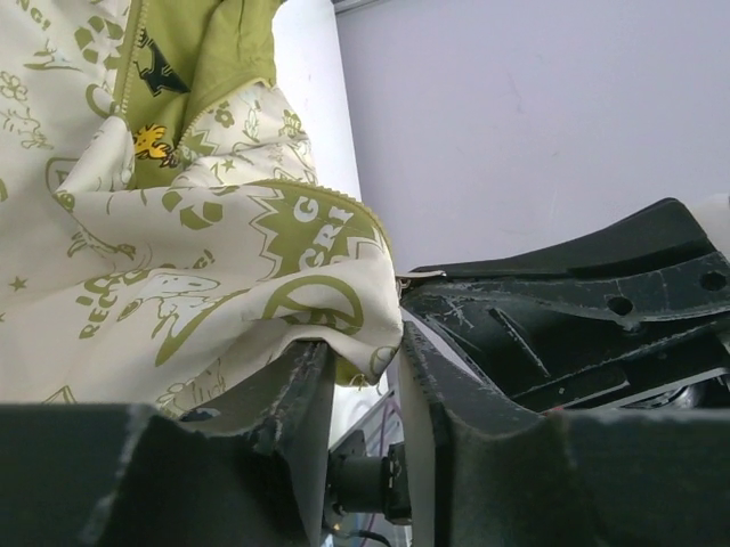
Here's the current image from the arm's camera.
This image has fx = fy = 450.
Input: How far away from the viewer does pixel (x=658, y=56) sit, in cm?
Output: Around 69.0 cm
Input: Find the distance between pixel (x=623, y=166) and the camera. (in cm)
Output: Around 70.9 cm
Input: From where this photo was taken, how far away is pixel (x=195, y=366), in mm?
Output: Around 148 mm
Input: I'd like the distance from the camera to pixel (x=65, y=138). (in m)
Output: Around 0.244 m
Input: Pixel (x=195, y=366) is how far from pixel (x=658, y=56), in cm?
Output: Around 83.6 cm
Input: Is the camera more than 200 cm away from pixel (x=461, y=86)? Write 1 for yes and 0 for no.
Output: 0
